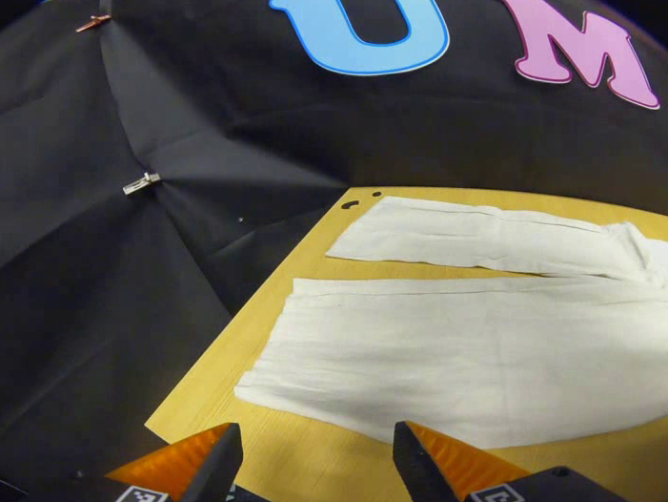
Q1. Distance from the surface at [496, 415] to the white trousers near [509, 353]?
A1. Approx. 9.2 centimetres

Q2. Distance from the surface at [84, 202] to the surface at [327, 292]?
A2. Approx. 67.4 centimetres

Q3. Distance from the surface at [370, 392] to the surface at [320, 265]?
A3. Approx. 30.9 centimetres

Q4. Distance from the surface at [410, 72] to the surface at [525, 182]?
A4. Approx. 38.1 centimetres

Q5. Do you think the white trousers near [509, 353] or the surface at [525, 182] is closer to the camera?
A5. The white trousers near [509, 353]

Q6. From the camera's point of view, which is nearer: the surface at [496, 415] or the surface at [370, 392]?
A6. The surface at [496, 415]

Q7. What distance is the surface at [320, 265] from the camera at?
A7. Approx. 56.4 centimetres

